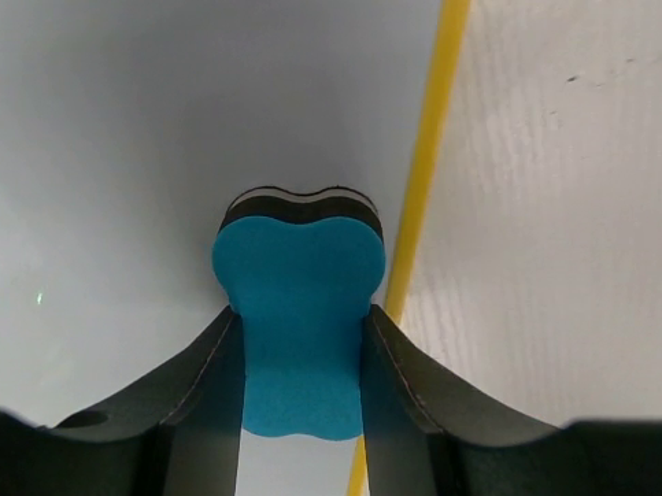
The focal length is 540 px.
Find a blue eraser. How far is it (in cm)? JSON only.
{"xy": [298, 256], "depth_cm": 12.8}
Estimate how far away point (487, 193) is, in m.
0.138
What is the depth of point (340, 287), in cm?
13.1
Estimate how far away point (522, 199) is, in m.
0.138
